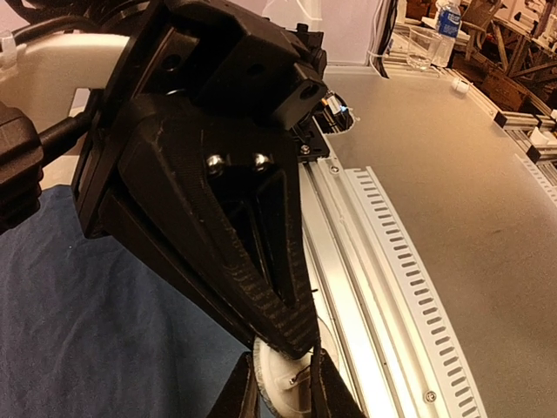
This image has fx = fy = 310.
Can you see a point? Reply YES or NO. YES
depth of the spot at pixel (503, 139) 19.1 in
